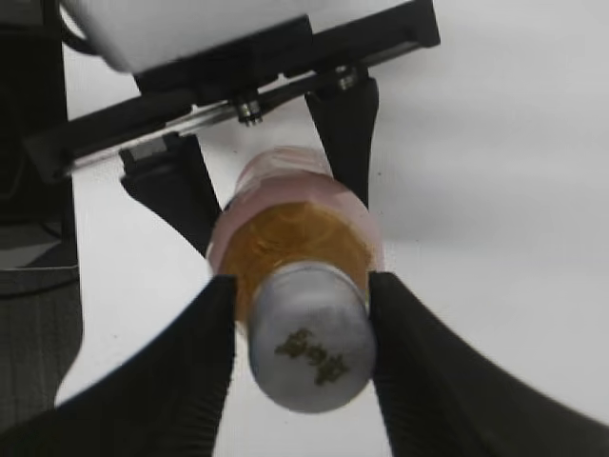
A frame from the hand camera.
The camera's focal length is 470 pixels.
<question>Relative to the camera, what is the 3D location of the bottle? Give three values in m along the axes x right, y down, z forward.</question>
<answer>(-0.003, 0.008, 0.130)</answer>
